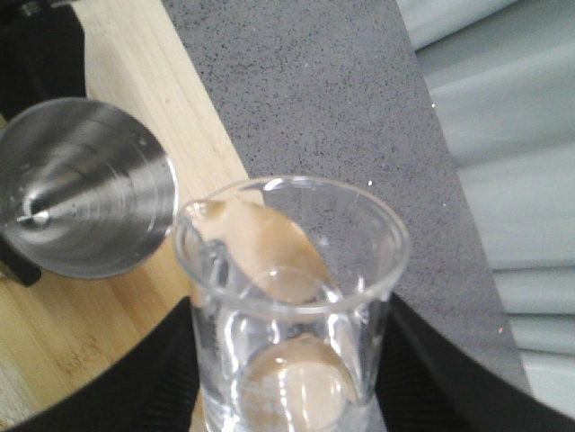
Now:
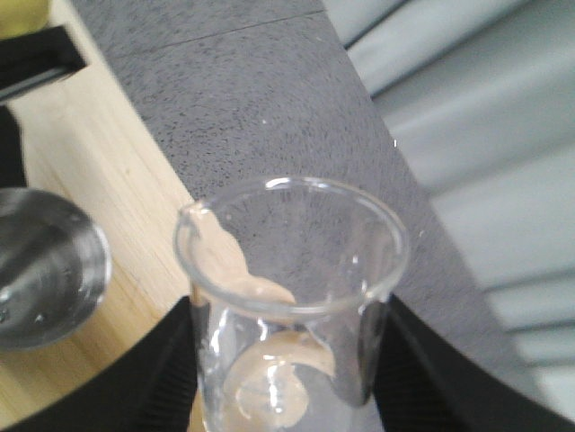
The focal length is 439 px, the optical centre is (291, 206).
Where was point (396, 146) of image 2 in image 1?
[434, 109]
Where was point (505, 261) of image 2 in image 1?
[522, 243]
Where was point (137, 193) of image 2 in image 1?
[174, 125]
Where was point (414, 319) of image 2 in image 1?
on the gripper
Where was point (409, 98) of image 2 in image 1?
[456, 61]
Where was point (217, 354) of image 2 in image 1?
moved
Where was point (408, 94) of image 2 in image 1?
[455, 57]
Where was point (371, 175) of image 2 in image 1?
[404, 138]
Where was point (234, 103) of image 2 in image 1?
[279, 41]
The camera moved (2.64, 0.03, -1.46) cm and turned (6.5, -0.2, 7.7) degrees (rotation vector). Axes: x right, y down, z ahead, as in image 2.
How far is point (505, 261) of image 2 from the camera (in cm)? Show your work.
Match in image 1: (522, 243)
Lens distortion: small
Corrected for the turn = (522, 243) rotated by (-6.5, 0.2, -7.7) degrees = (533, 262)
Disparity in x = 533 − 505 = 28 px
Pixels from centre = 533 − 291 = 242 px
Depth = (focal length × move right − pixels from centre × move ahead) / disparity = (439 × 2.64 − 242 × (-1.46)) / 28 = (1158.96 − (-353.32)) / 28 = 1512.28 / 28 = 54.0 cm
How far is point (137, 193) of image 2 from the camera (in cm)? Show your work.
Match in image 1: (174, 125)
Lens distortion: small
Corrected for the turn = (174, 125) rotated by (-6.5, 0.2, -7.7) degrees = (171, 192)
Disparity in x = 171 − 137 = 34 px
Pixels from centre = 171 − 291 = -120 px
Depth = (focal length × move right − pixels from centre × move ahead) / disparity = (439 × 2.64 − (-120) × (-1.46)) / 34 = (1158.96 − 175.2) / 34 = 983.76 / 34 = 28.9 cm
